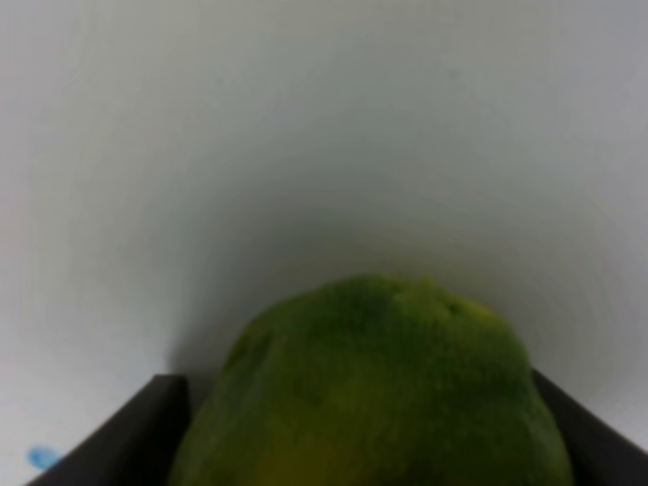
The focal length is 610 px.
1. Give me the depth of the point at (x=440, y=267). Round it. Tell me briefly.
Roughly 12 cm from the viewpoint.
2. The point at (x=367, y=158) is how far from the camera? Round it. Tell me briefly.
It's about 11 cm away.
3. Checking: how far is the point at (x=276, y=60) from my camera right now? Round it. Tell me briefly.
Looks like 11 cm.
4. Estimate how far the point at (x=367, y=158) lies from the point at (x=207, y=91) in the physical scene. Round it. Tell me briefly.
Close to 3 cm.
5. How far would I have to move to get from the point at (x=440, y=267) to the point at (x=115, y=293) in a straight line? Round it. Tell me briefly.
Best guess: 7 cm.
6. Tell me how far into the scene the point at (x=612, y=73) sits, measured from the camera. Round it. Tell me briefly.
Close to 10 cm.
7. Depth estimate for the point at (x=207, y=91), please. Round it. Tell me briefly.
The depth is 11 cm.
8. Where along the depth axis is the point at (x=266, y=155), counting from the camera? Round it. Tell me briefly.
11 cm from the camera.
